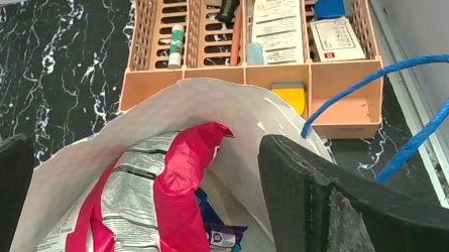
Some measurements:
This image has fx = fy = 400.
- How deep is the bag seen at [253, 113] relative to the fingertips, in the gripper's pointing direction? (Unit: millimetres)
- The bag seen at [253, 113] is 116 mm ahead.
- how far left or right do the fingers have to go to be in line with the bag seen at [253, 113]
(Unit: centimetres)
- Best guess: 8.1 cm right.
